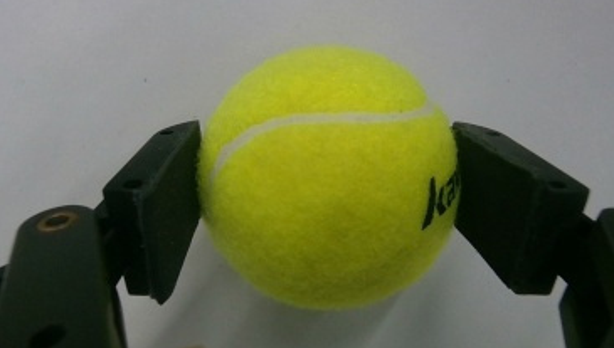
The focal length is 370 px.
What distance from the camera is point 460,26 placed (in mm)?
159

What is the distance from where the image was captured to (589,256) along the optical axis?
0.071m

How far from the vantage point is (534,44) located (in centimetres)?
16.0

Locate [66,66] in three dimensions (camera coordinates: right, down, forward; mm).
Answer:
(-91, -41, 136)

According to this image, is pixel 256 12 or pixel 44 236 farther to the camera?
pixel 256 12

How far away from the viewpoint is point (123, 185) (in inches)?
2.87

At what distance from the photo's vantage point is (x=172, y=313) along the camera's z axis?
0.372ft

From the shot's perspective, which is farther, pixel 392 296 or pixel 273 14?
pixel 273 14

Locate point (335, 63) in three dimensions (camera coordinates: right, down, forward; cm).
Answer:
(0.6, -2.3, 7.7)

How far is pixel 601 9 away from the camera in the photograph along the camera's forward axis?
170 mm

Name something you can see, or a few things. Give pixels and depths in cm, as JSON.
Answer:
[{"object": "fuzzy yellow tennis ball", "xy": [328, 179], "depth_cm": 6.8}]

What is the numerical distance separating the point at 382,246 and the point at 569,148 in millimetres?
119

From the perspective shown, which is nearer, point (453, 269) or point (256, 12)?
point (453, 269)

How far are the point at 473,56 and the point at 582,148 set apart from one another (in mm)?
57

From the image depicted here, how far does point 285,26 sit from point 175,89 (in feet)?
0.169

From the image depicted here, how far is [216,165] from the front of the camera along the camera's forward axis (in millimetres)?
76

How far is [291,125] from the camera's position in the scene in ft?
0.230
